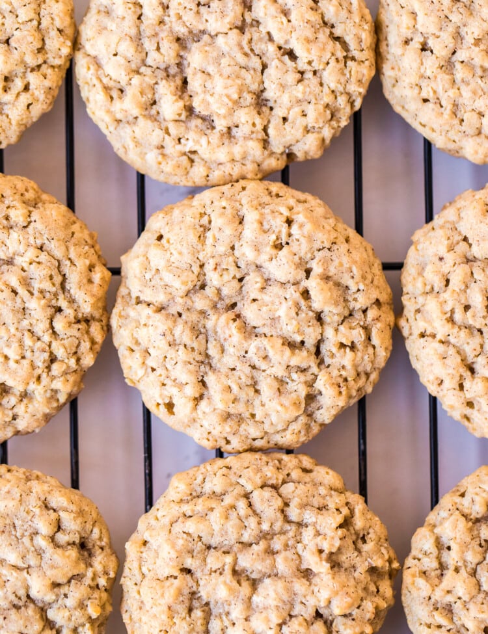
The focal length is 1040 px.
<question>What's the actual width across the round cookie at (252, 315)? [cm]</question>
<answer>7.5 cm</answer>
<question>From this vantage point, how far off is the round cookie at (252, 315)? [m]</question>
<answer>0.276 m</answer>
